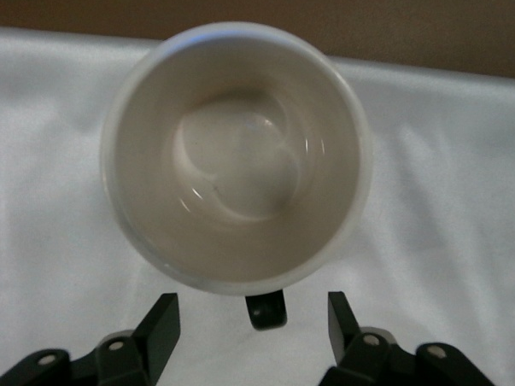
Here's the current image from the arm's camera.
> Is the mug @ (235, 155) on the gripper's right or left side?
Left
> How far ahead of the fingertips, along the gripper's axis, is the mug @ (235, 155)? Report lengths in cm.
Around 4.1 cm
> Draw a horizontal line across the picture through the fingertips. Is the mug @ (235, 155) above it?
Yes
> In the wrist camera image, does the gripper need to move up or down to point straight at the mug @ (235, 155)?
Up
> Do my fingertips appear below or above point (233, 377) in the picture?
Above
